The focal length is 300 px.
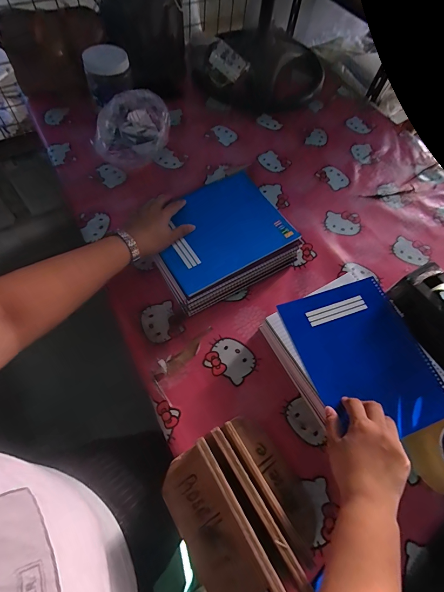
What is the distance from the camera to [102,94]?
0.704 meters

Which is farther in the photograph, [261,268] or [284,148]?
[284,148]

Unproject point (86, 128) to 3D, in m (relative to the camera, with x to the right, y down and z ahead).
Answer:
(-0.332, -0.412, 0.743)

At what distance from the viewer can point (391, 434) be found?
36.8cm

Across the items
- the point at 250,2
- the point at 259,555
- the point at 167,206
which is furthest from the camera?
the point at 250,2

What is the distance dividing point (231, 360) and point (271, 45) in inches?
35.49

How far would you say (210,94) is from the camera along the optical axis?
0.834 m

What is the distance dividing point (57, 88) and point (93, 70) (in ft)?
0.684

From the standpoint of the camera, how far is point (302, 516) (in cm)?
41.0

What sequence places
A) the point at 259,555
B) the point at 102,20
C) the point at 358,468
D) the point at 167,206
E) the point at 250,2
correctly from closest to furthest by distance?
the point at 259,555, the point at 358,468, the point at 167,206, the point at 102,20, the point at 250,2

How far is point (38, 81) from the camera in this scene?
0.792 meters

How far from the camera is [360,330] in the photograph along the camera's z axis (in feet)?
1.670

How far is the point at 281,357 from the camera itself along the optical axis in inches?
19.43

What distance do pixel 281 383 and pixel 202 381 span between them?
0.432ft

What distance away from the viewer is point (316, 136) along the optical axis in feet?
2.652

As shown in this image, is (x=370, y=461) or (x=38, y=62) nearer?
(x=370, y=461)

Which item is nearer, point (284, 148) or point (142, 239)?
point (142, 239)

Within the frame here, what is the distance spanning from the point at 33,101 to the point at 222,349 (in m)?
0.856

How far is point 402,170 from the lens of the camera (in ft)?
2.489

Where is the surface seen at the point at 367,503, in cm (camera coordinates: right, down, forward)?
(14.8, 21.1, 30.9)

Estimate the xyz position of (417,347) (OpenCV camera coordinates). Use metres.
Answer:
(0.323, 0.085, 0.501)

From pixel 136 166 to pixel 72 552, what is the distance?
68.9 centimetres
